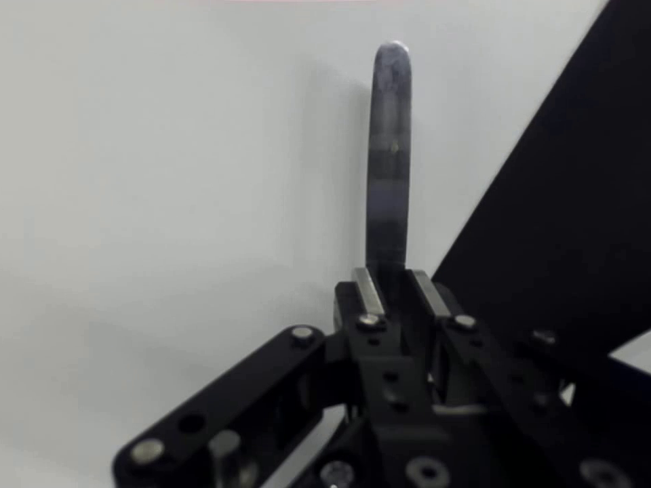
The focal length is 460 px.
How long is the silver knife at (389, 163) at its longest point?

7.7 centimetres

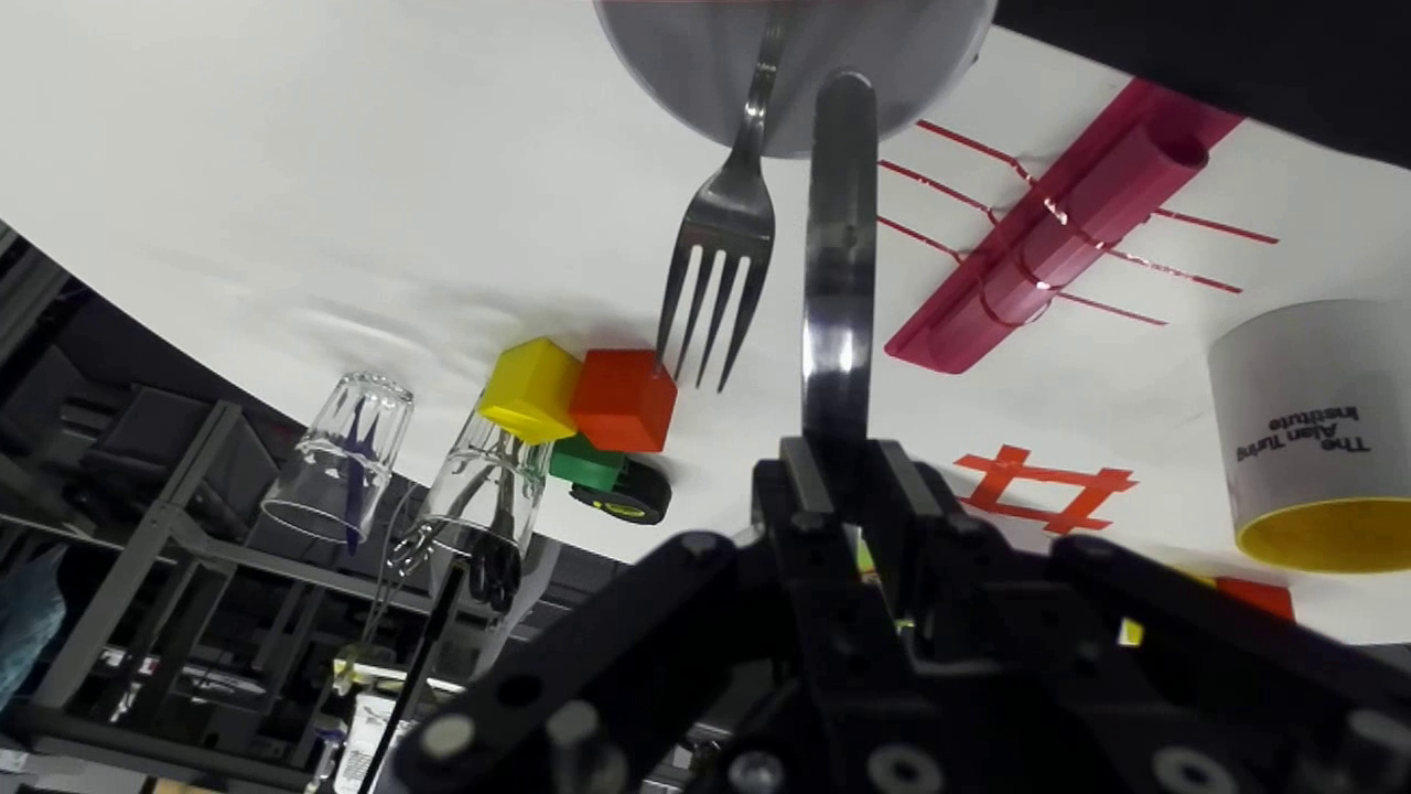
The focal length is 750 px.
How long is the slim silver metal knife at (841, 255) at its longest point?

7.9 centimetres

